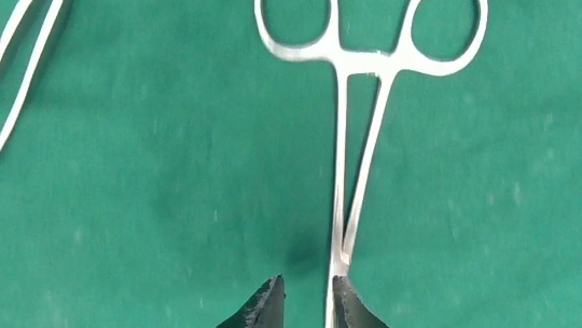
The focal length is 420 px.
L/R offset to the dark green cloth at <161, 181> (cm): left: 5.0
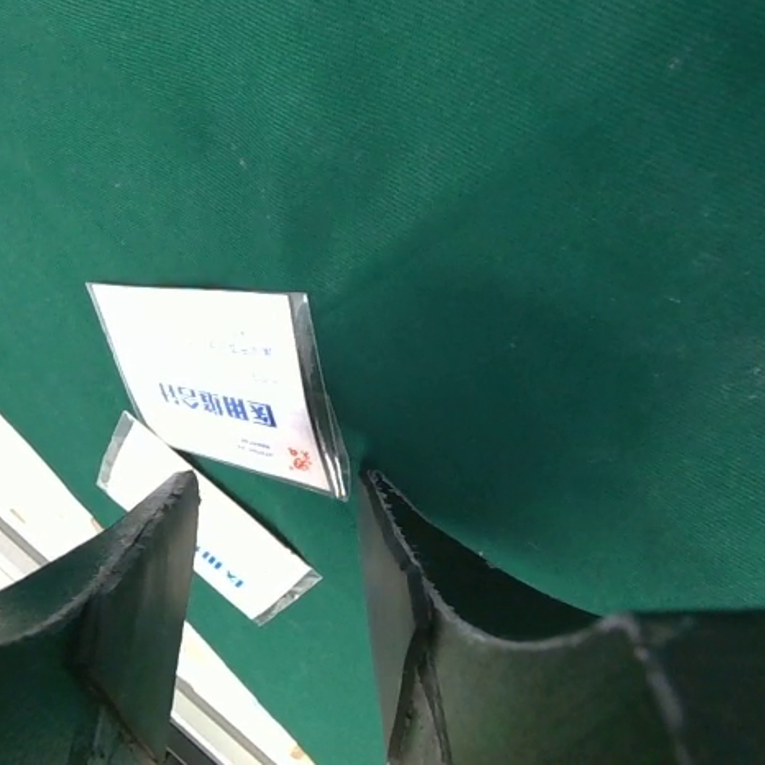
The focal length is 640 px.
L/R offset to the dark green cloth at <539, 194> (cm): right: 4.2
